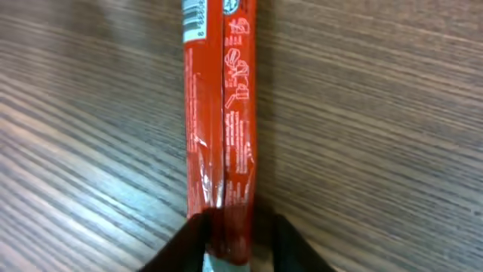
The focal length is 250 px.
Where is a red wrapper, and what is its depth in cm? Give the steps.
Location: (219, 23)
Edge pixels: (186, 133), (255, 132)
Span in pixels = √((255 − 186)² + (133 − 132)²) = 69 px
Real span ≈ 2.7 cm
Depth = focal length × real span ÷ span in pixels = 250 × 2.7 ÷ 69 = 9.8 cm
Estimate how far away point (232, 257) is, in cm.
9.0
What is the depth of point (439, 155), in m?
0.084
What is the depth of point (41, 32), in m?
0.126
